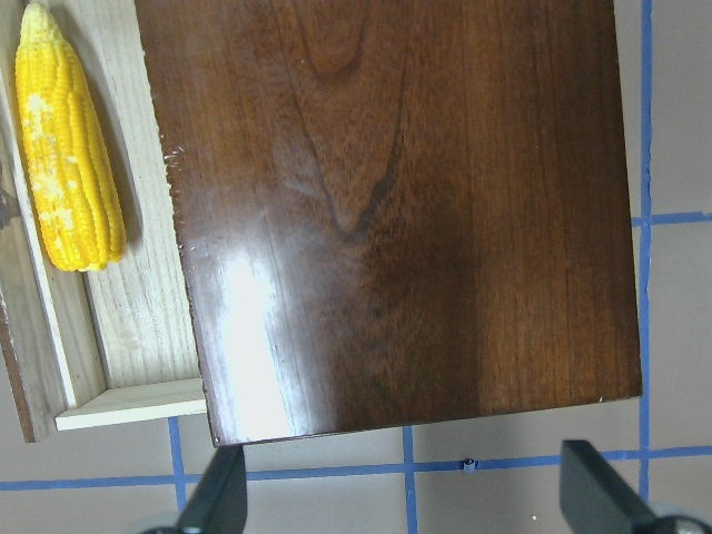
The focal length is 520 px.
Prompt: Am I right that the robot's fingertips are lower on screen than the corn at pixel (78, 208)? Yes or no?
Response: Yes.

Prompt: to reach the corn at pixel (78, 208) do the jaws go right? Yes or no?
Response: No.

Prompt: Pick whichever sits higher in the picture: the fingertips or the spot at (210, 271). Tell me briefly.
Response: The spot at (210, 271) is higher in the picture.

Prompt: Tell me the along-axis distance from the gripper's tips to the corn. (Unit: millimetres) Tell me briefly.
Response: Something like 189 mm.

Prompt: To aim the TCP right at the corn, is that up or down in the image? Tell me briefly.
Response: In the picture, up.

